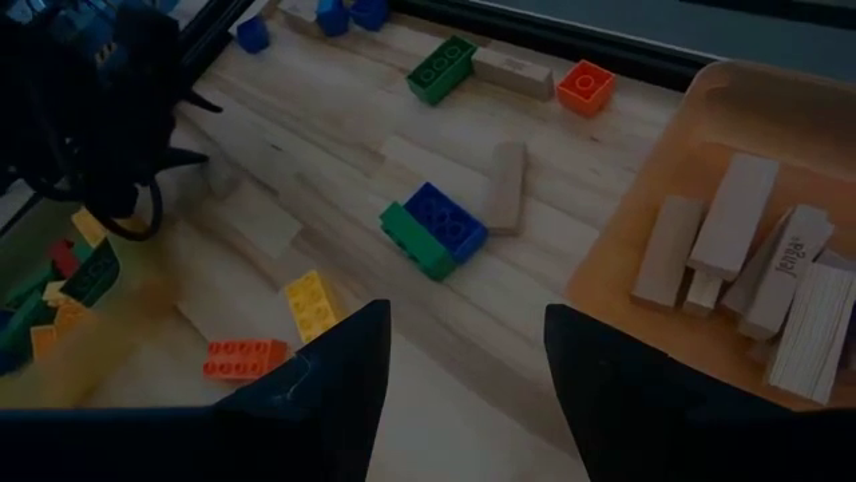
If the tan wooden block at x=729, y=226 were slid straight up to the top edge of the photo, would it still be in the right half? yes
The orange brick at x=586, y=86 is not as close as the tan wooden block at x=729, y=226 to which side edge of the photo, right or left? right
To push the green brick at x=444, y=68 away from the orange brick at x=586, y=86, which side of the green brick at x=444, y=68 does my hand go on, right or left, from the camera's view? right
